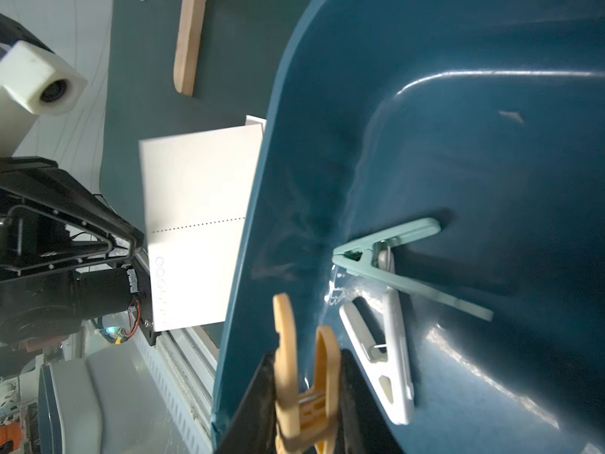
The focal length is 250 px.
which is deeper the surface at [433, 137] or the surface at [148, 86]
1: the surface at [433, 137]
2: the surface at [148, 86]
2
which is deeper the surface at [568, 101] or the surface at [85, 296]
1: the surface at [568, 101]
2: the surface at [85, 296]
2
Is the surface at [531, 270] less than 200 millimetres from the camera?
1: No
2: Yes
2
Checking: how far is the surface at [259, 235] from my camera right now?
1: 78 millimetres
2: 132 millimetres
2
